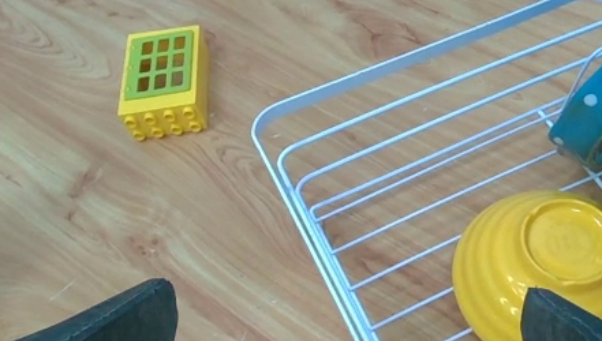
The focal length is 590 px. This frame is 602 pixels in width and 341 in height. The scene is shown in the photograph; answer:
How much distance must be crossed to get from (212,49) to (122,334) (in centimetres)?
47.7

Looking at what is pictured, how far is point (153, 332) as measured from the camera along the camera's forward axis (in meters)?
0.137

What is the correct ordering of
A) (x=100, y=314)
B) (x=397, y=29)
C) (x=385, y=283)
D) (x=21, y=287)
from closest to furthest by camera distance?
(x=100, y=314)
(x=385, y=283)
(x=21, y=287)
(x=397, y=29)

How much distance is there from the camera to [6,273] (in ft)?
1.501

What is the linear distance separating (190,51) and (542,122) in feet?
0.986

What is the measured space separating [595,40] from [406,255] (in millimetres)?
274

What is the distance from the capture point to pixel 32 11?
0.651 m

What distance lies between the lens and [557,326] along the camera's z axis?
0.367 ft

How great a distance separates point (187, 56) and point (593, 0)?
0.373m

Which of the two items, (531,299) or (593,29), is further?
(593,29)

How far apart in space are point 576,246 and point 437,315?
0.107 m

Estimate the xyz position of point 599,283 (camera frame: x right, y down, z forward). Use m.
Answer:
(0.163, 0.061, 0.299)

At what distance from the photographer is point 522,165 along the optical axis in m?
0.410

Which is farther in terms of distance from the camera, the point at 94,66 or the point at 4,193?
the point at 94,66

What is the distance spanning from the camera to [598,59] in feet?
1.602

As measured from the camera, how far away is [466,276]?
34.7cm

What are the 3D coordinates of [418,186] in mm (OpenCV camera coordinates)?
(91, 12, 443)

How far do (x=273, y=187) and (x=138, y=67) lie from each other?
0.162 meters

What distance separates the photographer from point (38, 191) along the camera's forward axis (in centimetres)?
50.1

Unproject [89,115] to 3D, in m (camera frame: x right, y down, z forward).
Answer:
(-0.184, -0.047, 0.546)

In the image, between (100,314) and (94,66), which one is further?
(94,66)

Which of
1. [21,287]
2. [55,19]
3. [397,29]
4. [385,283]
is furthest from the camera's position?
[55,19]

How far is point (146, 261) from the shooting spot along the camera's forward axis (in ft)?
1.455
